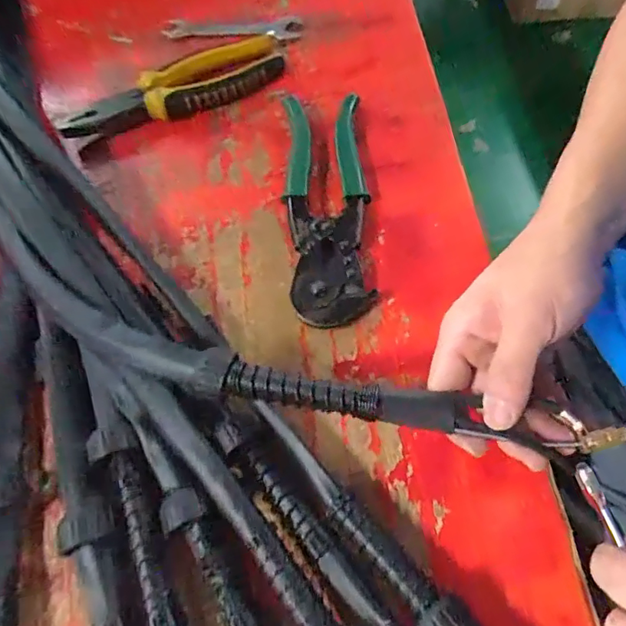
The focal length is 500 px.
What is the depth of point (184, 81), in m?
0.45
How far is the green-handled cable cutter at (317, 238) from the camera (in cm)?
40.3
